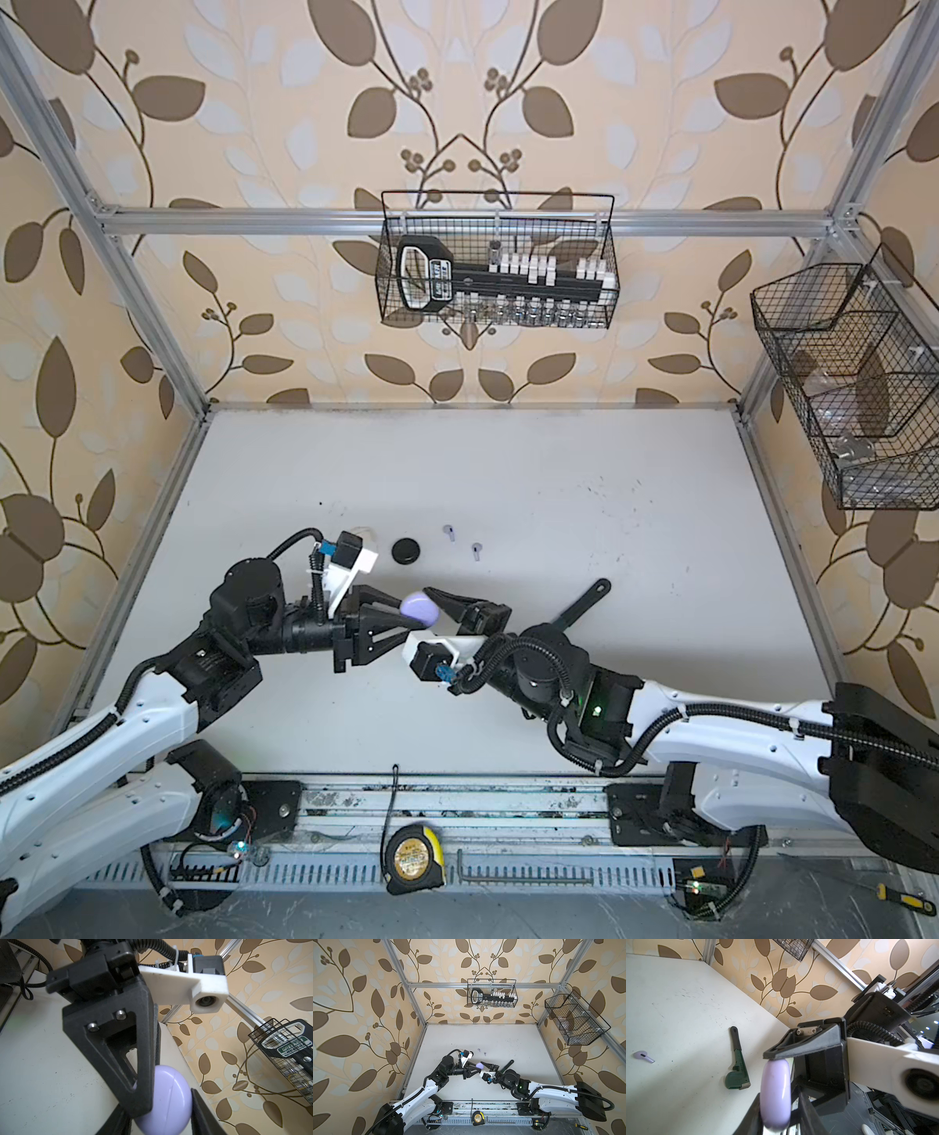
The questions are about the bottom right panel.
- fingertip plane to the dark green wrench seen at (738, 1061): 8.0 inches
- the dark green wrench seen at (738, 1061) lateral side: Left
